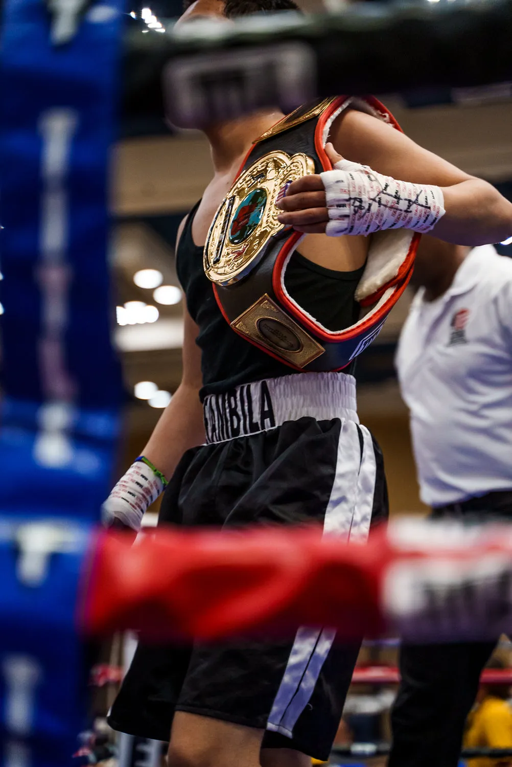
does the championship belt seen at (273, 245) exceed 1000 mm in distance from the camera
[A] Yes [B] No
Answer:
A
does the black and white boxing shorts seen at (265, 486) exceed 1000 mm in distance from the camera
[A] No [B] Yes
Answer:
B
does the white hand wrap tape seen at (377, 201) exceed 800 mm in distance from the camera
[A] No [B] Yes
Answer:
B
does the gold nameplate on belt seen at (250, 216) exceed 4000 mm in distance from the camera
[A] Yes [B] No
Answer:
B
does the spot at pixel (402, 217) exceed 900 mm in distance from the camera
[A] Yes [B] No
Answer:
A
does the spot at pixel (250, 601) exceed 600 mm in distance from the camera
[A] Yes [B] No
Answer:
A
